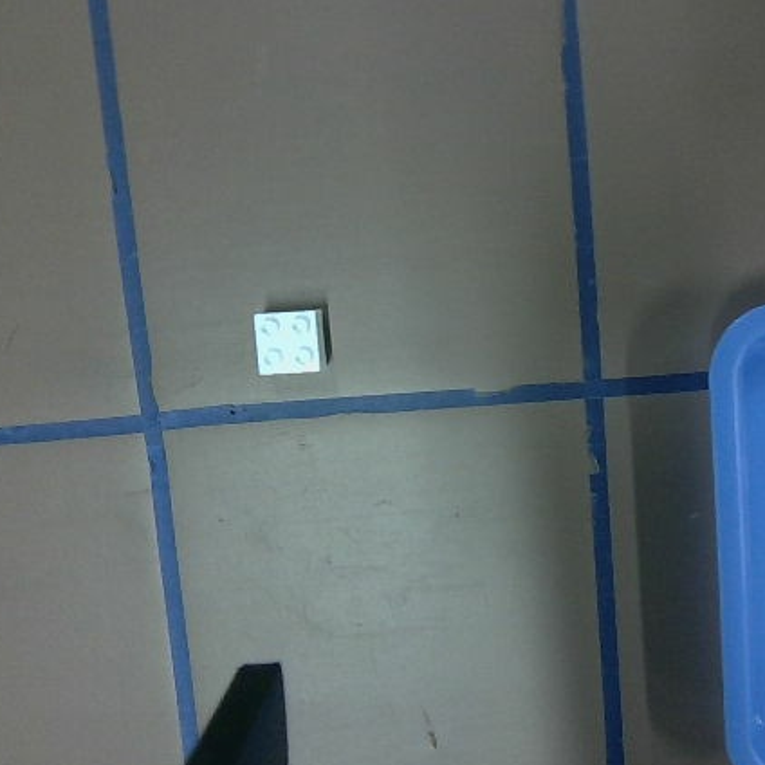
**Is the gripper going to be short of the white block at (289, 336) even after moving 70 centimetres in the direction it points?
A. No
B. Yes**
A

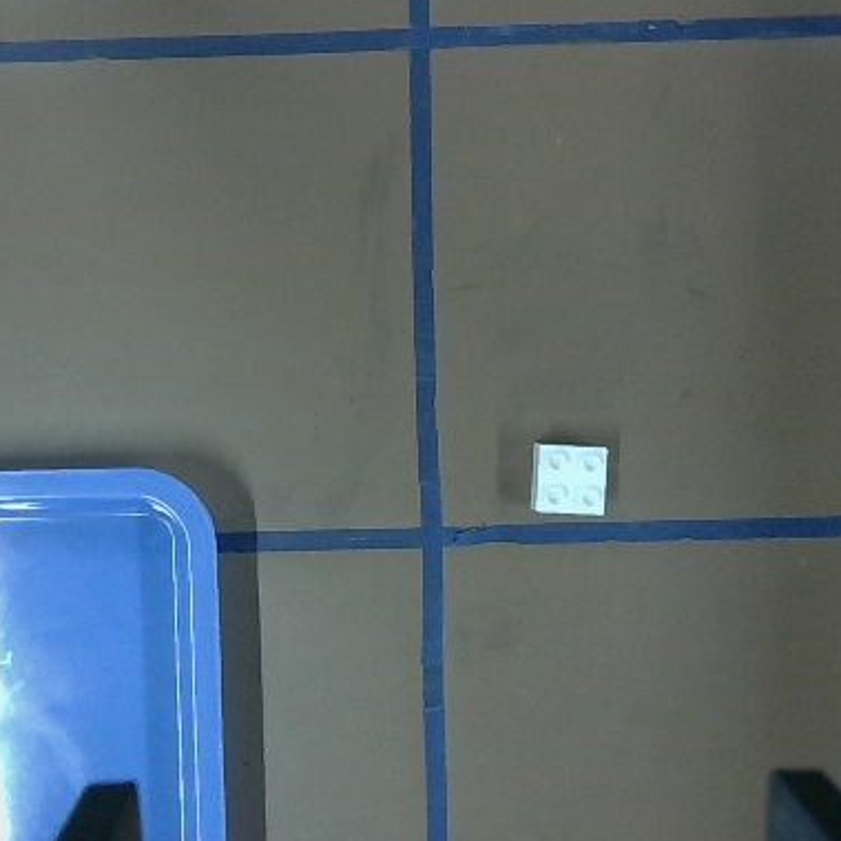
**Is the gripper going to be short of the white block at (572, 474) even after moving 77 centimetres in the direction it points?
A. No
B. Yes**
A

